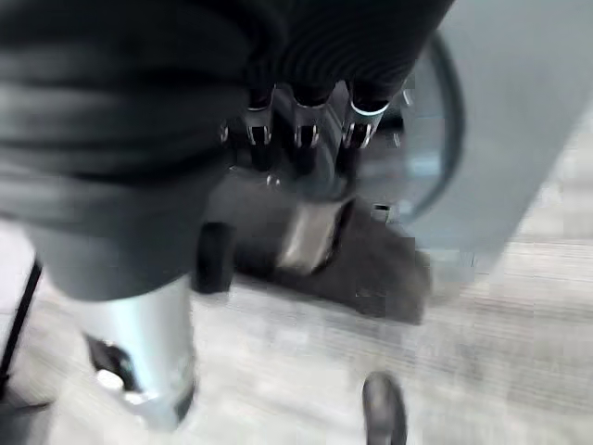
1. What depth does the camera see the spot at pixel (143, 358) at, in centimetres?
10 centimetres
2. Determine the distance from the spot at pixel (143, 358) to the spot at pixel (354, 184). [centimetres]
15 centimetres
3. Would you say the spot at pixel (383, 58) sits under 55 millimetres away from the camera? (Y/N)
N
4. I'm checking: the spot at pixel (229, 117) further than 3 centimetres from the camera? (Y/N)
Y
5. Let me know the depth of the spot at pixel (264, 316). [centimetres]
62 centimetres
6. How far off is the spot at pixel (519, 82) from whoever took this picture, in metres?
0.18 metres
